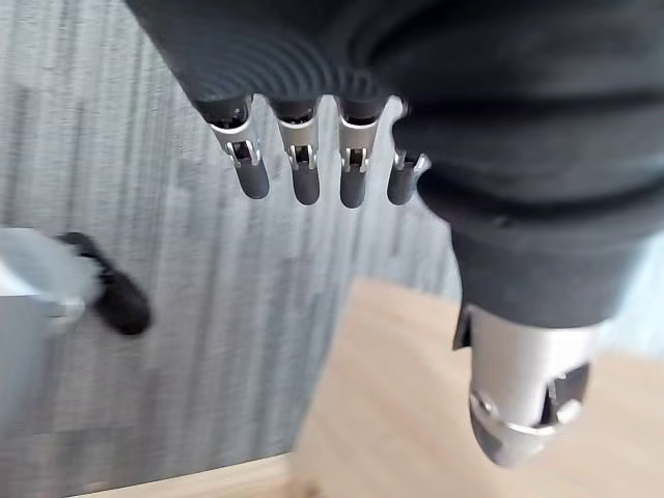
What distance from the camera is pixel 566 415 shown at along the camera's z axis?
0.10 meters

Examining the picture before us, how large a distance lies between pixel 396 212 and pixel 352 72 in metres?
0.73

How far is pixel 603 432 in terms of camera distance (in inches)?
10.65

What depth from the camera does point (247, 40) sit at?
0.221 ft

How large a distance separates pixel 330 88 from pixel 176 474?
741 millimetres

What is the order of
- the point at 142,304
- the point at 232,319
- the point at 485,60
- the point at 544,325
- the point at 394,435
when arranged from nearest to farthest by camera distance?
the point at 485,60, the point at 544,325, the point at 394,435, the point at 142,304, the point at 232,319

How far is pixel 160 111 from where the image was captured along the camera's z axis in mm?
520

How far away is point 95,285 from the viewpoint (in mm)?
473

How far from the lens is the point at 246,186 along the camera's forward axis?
0.566 feet

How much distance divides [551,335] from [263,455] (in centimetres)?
75.1

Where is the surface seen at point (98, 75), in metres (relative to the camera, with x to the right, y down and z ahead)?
(-0.369, -0.279, 0.476)

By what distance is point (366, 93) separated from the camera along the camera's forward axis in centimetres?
8.4

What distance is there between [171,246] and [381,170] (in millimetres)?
481

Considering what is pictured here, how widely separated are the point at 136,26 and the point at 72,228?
332 millimetres

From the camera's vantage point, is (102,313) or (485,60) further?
(102,313)

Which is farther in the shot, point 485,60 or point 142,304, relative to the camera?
point 142,304

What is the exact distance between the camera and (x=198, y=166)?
0.56 m

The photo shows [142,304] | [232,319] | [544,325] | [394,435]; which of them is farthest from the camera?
[232,319]

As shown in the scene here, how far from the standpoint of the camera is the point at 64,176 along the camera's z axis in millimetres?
469

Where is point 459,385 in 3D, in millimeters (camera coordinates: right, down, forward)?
(147, 158, 395)

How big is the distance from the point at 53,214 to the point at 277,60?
570 millimetres

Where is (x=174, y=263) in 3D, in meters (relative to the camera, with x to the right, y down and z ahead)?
(-0.292, 0.007, 0.552)

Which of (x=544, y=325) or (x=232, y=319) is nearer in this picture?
(x=544, y=325)
